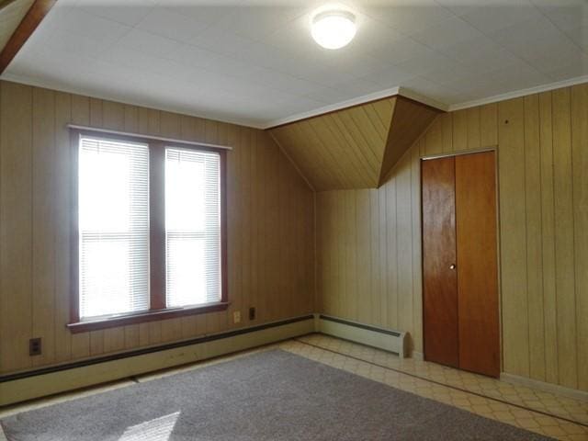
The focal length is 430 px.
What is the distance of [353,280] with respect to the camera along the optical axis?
478 centimetres

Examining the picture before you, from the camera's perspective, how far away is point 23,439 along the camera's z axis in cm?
260

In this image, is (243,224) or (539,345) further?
(243,224)

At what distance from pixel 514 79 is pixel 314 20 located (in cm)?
181

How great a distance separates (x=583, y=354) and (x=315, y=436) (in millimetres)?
2100

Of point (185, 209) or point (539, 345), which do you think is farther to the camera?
point (185, 209)

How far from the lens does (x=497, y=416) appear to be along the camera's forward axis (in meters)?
2.88

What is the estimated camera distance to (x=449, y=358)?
3893 millimetres

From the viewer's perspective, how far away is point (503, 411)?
9.72ft

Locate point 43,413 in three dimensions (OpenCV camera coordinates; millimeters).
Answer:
(-1720, 1329, 2928)

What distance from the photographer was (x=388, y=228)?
14.5ft

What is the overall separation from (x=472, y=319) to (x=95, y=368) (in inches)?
127

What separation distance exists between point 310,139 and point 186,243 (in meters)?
1.64

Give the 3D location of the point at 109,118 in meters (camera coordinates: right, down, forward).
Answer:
(-1.56, -0.86, 3.60)

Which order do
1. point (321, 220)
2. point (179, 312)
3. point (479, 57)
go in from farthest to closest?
point (321, 220)
point (179, 312)
point (479, 57)

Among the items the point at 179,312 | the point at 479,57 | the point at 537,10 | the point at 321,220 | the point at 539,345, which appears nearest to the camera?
the point at 537,10

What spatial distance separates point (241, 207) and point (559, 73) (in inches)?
117

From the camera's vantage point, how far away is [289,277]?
493cm

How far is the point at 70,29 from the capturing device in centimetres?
237

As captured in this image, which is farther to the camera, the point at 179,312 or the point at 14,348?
the point at 179,312

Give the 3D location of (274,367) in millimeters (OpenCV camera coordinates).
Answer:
(-178, 1331, 3846)

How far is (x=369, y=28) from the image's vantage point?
235 cm

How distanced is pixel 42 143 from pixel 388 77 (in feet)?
8.75
